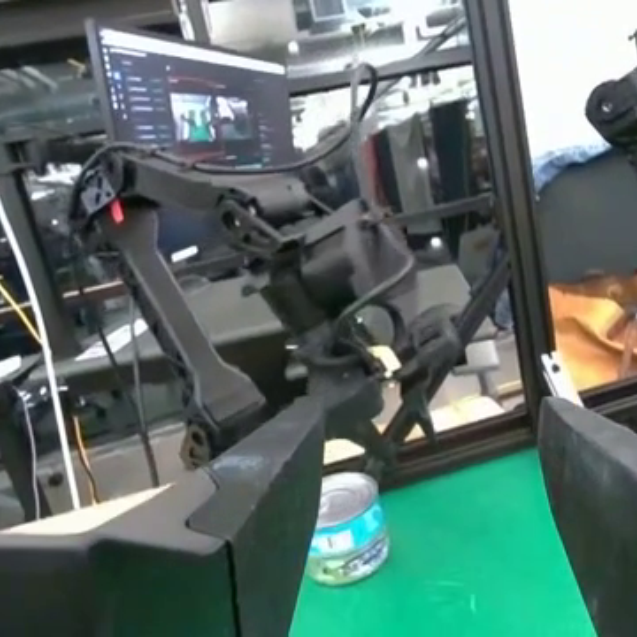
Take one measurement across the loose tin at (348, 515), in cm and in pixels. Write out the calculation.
Real size ≈ 9.7 cm
Edges: (348, 473), (348, 583)
Size in pixels = 583 - 473 = 110 px
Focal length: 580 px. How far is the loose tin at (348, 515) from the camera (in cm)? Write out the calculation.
Depth = focal length * real size / size in pixels = 580 * 9.7 / 110 = 51.1 cm
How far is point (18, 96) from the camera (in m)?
2.958
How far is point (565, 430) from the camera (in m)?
0.093
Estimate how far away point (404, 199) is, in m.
3.605
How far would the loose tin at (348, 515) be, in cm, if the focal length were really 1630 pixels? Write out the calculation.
Depth = focal length * real size / size in pixels = 1630 * 9.7 / 110 = 143.7 cm
